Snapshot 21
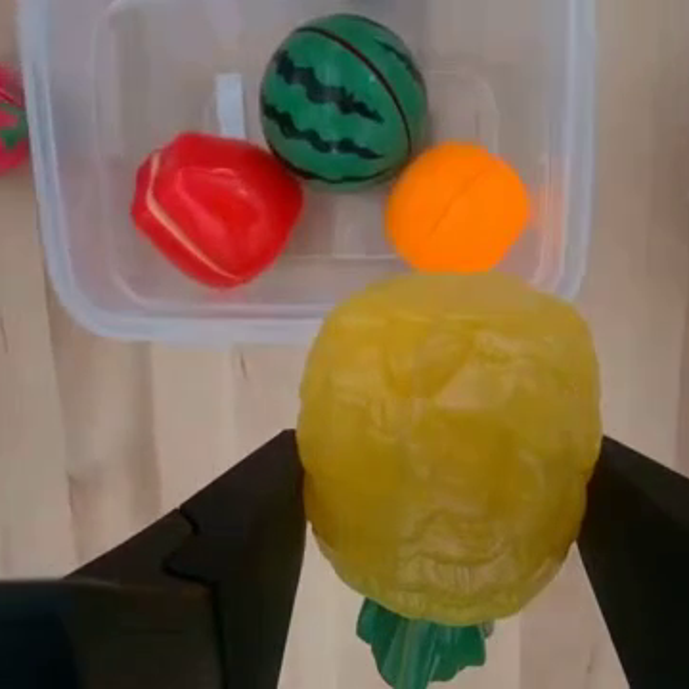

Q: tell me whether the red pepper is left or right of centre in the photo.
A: Left.
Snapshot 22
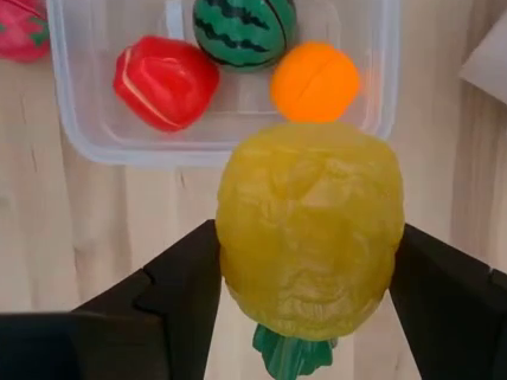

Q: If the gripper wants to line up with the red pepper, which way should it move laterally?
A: Left.
